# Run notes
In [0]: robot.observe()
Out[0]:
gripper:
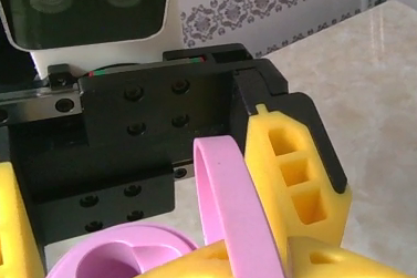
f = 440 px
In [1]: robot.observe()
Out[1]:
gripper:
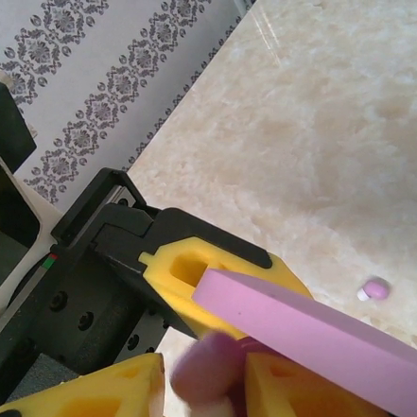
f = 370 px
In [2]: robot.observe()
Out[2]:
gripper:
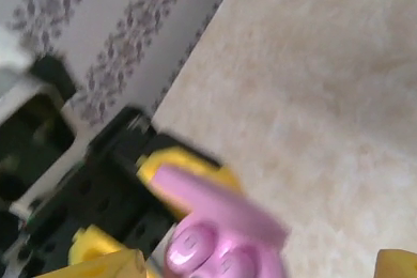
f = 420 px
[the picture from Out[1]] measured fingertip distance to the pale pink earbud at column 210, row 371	4 millimeters
